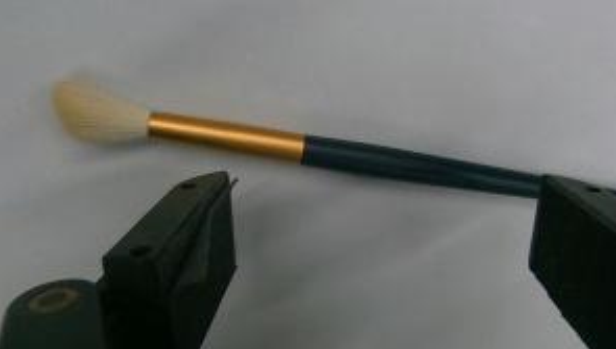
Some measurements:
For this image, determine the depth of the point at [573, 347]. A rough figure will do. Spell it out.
Thirteen centimetres.
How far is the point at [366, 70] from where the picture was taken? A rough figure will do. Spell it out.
Twelve centimetres.
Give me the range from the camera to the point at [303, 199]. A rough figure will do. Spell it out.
Twelve centimetres.
